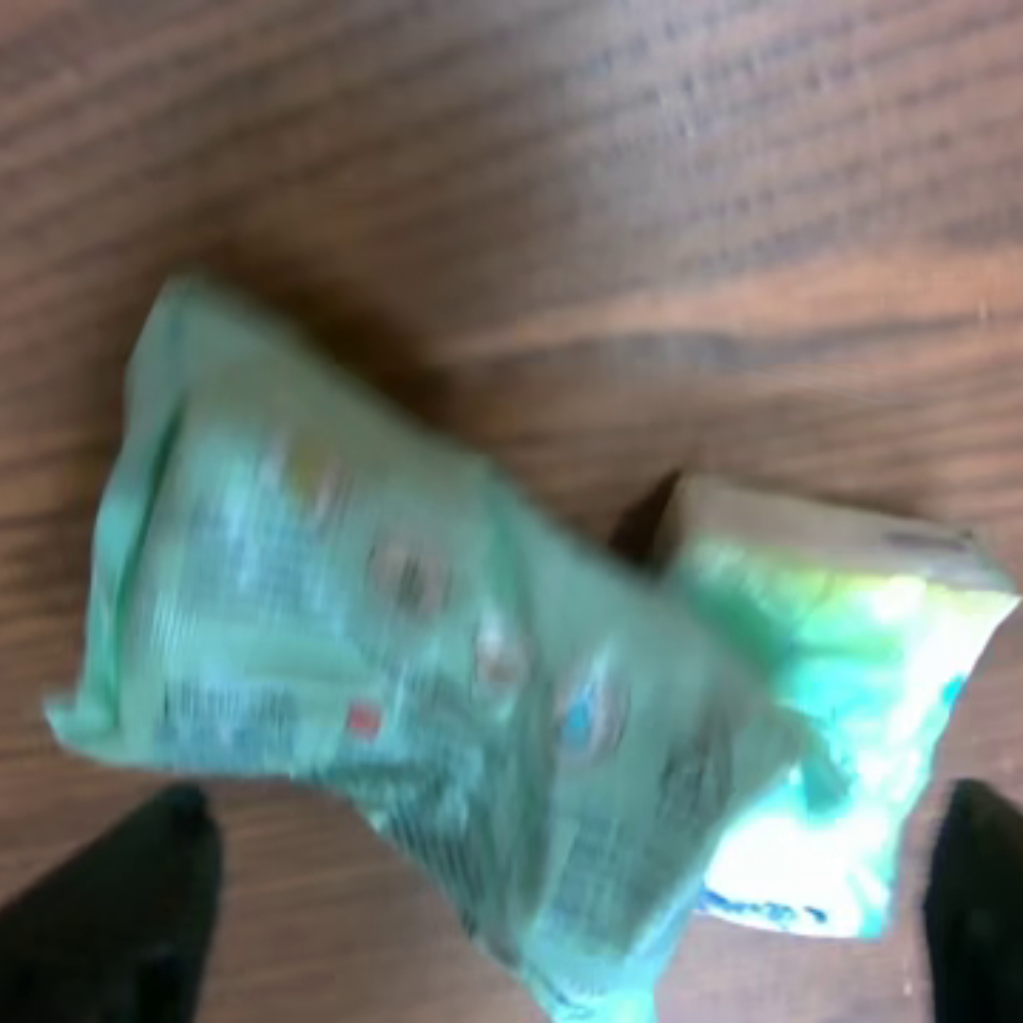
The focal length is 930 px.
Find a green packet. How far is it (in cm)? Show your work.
Pixel: (367, 640)
Opposite edges: (107, 495), (711, 857)
Apparent size = √((711 - 107)² + (857 - 495)²) = 704 px
Real size ≈ 9.5 cm
Depth = focal length × real size / apparent size = 930 × 9.5 / 704 = 12.5 cm
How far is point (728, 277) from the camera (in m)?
0.148
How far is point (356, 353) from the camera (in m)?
0.151
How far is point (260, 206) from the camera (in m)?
0.143
